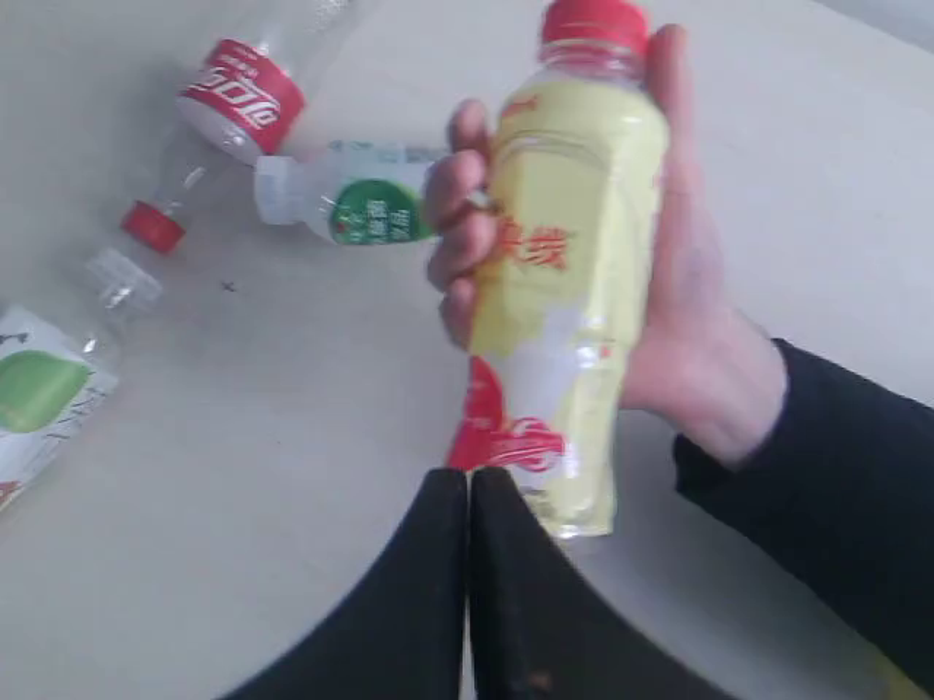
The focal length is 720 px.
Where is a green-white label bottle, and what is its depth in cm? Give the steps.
Position in the image: (358, 206)
Opposite edges: (350, 142), (350, 244)
Size in the image = 244 - 142 = 102 px
Actual size ≈ 5.8 cm
Depth = focal length · actual size / size in the image = 720 · 5.8 / 102 = 40.9 cm
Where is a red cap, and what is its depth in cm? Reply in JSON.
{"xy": [594, 24], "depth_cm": 23.8}
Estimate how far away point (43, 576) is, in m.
0.413
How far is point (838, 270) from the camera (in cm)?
47.9
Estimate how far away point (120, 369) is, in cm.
43.8
